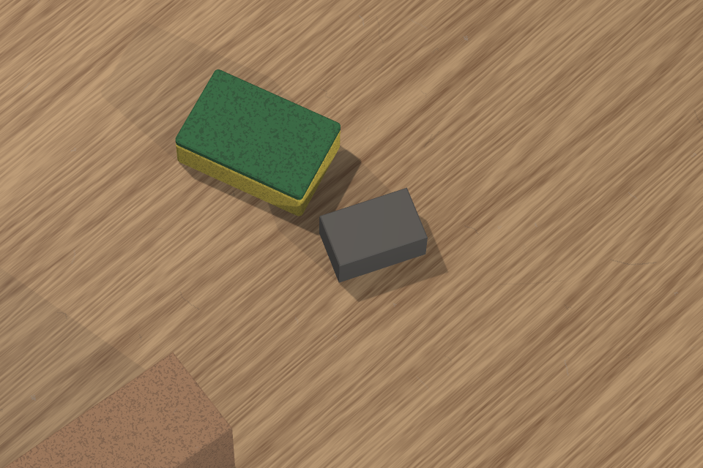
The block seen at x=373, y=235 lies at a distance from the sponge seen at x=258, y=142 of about 0.3 feet.
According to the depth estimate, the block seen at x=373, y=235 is 4.9 feet from the camera.
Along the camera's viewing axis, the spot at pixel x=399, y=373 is 4.9 feet out.
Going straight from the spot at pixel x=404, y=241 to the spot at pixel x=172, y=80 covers 0.6 feet.
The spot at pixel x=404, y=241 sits 4.9 feet from the camera.
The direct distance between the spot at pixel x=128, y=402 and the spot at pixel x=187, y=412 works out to 0.1 feet.
